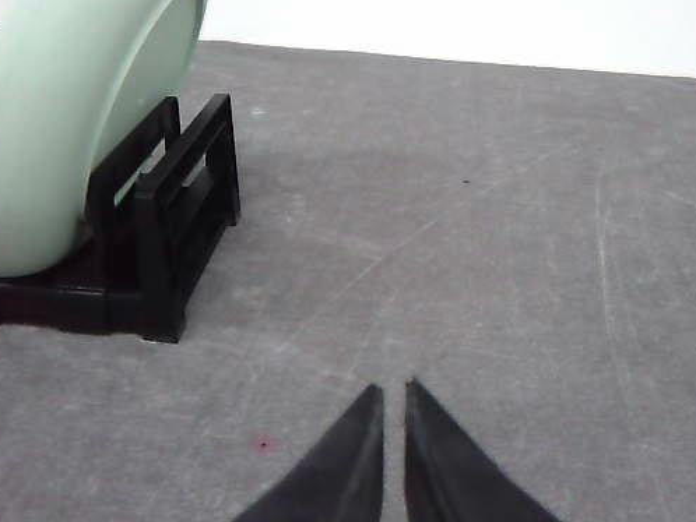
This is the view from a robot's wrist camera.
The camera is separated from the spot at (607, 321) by 32.2 cm.
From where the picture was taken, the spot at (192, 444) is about 25.4 cm away.
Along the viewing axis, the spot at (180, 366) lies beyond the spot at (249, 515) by 21.0 cm.
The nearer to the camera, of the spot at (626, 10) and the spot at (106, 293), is the spot at (106, 293).
